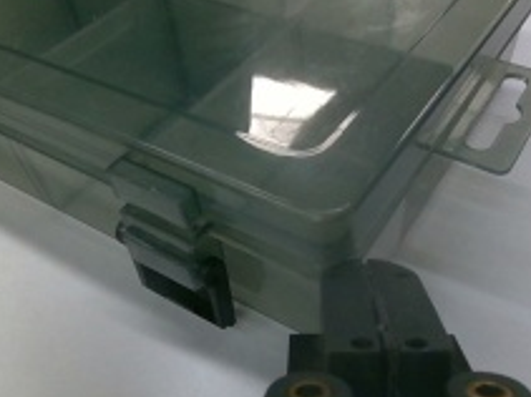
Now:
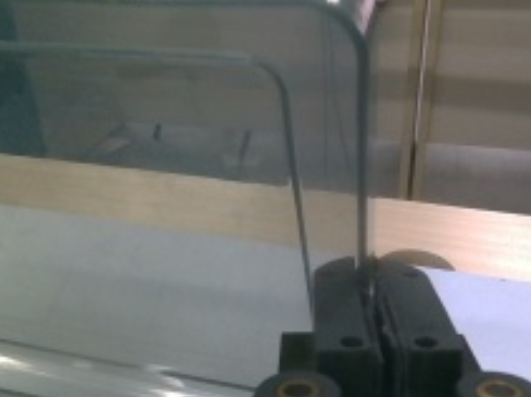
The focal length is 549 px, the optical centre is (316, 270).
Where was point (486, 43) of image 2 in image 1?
out of view
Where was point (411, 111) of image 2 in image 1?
out of view
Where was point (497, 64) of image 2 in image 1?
out of view
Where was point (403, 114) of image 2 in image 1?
out of view
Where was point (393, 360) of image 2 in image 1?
on the gripper
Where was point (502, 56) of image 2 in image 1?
out of view
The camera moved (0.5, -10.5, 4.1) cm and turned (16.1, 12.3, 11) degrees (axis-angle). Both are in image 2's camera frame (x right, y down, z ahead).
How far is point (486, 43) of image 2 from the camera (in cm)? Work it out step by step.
In image 1: out of view, so can't triangulate
Depth ≈ 124.6 cm
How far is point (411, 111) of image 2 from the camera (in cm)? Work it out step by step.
In image 1: out of view, so can't triangulate
Depth ≈ 138.8 cm
